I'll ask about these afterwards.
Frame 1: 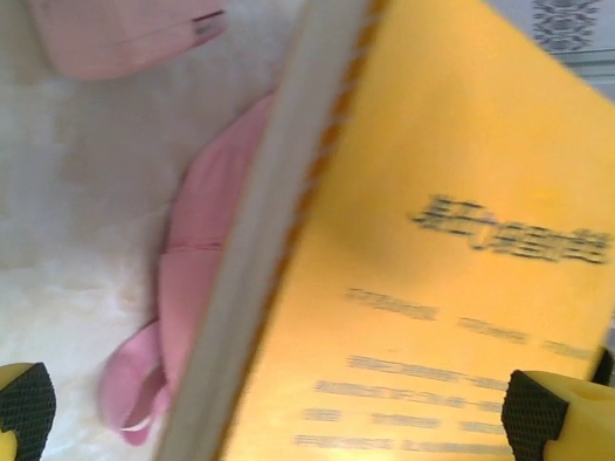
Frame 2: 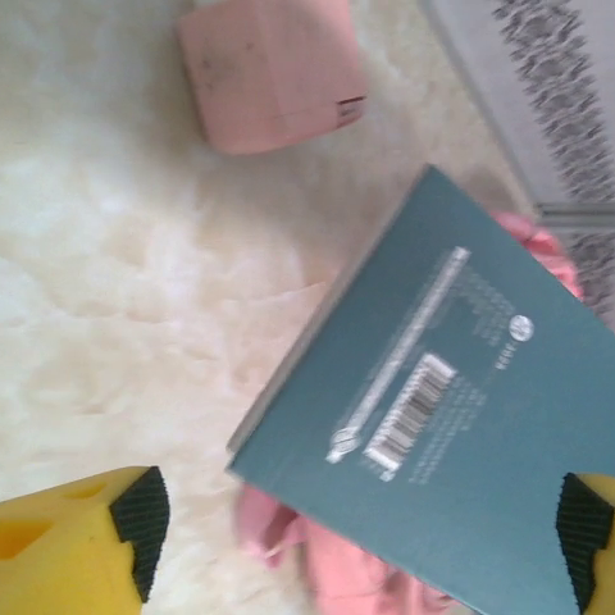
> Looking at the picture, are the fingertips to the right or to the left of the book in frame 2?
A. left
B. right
A. left
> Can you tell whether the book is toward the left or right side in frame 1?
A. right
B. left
A. right
